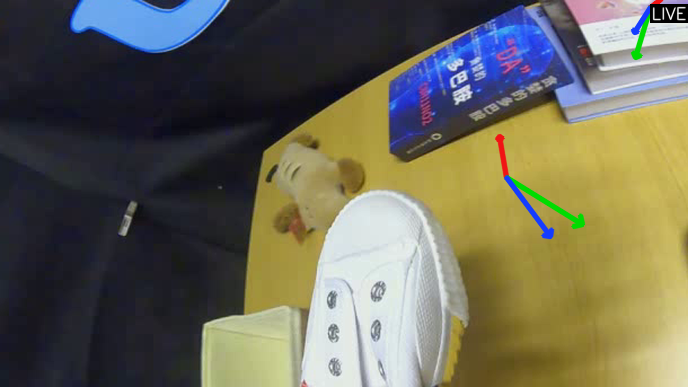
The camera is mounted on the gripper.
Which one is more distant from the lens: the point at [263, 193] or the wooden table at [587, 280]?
the point at [263, 193]

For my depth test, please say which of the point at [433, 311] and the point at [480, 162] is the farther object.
the point at [480, 162]

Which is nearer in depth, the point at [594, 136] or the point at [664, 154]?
the point at [664, 154]

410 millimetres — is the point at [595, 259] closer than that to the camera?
yes

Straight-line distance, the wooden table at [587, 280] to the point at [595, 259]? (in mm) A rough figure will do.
25 millimetres

